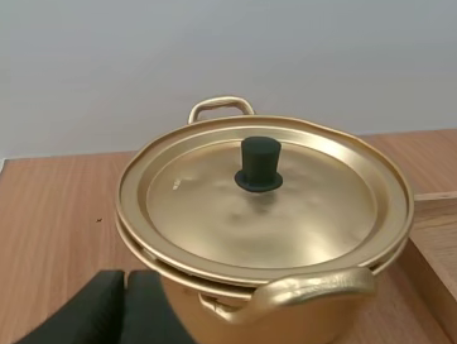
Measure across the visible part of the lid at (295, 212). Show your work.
Actual size ≈ 16.3 cm
Edge pixels: (134, 159), (394, 246)
Size in pixels = √((394 - 134)² + (246 - 159)²) = 274 px
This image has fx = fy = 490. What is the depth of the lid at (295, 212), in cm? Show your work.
Distance from the camera = focal length · actual size / size in pixels = 490 · 16.3 / 274 = 29.1 cm
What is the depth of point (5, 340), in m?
0.29
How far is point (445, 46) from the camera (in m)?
0.46
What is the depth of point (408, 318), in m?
0.29
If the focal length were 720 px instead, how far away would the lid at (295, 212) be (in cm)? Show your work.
Distance from the camera = focal length · actual size / size in pixels = 720 · 16.3 / 274 = 42.8 cm
